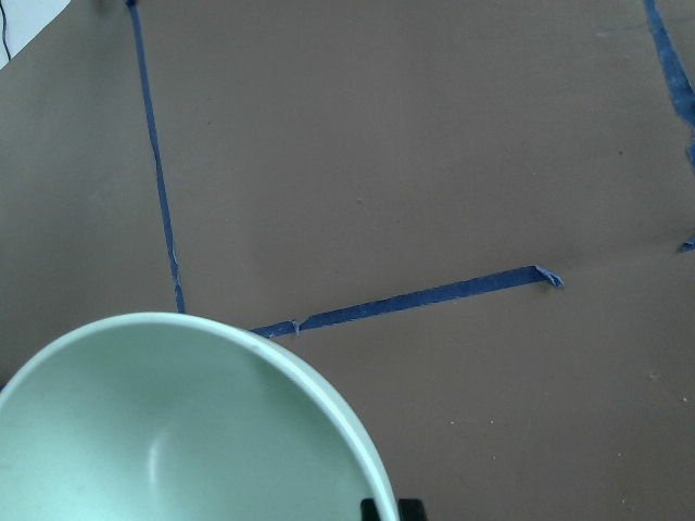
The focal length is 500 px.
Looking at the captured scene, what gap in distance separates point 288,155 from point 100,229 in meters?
0.255

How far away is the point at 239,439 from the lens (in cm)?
19.5

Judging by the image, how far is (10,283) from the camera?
24.65 inches

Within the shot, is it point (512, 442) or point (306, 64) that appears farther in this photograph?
point (306, 64)

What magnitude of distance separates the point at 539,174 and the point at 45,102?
563 mm

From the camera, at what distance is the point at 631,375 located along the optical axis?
0.860 feet

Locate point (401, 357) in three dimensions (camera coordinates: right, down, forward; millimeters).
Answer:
(35, 66, 334)

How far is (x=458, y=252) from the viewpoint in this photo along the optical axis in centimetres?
31.3

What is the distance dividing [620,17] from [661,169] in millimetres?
85

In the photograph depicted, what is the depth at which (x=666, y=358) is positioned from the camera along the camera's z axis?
254 millimetres

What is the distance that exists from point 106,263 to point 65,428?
362 mm

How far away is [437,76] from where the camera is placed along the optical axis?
32.1 cm

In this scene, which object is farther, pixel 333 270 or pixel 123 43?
pixel 123 43

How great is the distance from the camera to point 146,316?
0.173 m

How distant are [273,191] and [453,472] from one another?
0.239 meters

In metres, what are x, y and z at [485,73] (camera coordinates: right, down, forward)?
(0.083, -0.113, 0.304)

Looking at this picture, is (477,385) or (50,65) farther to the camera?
(50,65)

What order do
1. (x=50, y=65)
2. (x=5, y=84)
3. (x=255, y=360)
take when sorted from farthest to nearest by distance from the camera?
(x=5, y=84) → (x=50, y=65) → (x=255, y=360)

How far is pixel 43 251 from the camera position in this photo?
58.1cm

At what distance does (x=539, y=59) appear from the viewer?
0.288 meters

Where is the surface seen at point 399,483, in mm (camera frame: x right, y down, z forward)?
(33, 150, 334)

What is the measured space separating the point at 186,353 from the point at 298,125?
24.1 cm

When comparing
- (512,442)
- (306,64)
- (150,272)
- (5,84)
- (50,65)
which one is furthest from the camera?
(5,84)
